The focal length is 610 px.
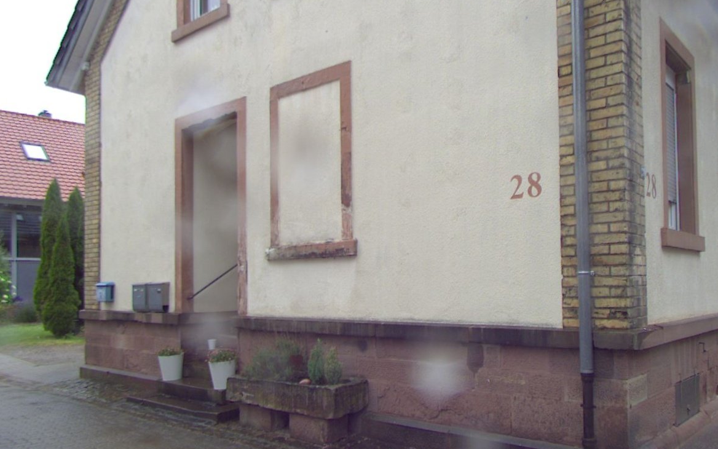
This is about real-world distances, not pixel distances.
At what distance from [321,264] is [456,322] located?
6.30 ft

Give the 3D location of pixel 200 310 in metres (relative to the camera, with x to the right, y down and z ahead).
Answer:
(-2.32, 1.22, 8.86)

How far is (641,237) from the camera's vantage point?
4.87 m

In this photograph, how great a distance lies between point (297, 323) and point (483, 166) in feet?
9.15

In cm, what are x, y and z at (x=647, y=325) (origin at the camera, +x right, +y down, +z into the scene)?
(231, 78, 482)

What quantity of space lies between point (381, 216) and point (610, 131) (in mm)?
2412

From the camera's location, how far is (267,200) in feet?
25.0

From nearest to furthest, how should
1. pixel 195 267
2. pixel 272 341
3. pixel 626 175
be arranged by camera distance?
1. pixel 626 175
2. pixel 272 341
3. pixel 195 267

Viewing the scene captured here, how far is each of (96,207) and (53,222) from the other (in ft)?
27.1

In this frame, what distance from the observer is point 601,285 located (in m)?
4.76

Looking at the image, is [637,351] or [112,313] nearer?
[637,351]

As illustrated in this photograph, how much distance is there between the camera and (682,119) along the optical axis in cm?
662

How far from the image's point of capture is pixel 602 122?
192 inches

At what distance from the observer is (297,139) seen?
23.9 feet

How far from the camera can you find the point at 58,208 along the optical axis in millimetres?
17887

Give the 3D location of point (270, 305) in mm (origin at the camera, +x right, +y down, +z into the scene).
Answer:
(-1081, 959, 7428)

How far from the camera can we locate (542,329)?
4997 mm

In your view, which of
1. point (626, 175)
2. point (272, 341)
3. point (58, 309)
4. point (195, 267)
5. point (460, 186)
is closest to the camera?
point (626, 175)

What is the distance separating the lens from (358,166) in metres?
6.63

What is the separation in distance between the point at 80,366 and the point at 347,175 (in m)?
6.65

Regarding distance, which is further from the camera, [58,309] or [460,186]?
[58,309]

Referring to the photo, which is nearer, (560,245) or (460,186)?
(560,245)

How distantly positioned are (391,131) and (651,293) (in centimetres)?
286
